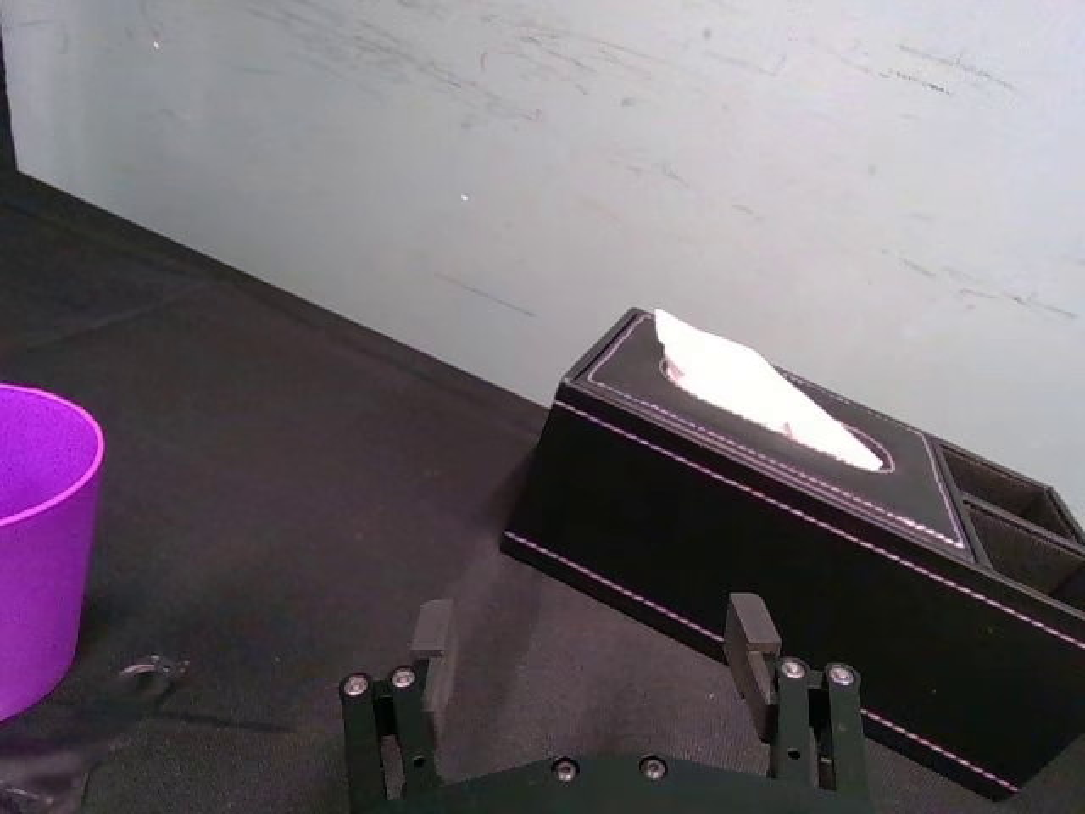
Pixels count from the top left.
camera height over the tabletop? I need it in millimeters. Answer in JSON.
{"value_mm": 210}

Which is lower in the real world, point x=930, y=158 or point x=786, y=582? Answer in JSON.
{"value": "point x=786, y=582"}

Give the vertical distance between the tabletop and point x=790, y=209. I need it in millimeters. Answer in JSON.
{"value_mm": 143}

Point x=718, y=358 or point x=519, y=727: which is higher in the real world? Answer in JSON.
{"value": "point x=718, y=358"}

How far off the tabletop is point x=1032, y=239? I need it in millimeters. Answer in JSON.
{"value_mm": 188}

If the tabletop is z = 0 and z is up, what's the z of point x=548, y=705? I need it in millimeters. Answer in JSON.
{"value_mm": 0}

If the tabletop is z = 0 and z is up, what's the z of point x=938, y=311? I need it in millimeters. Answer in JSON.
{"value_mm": 111}

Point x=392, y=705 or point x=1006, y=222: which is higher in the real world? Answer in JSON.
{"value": "point x=1006, y=222"}

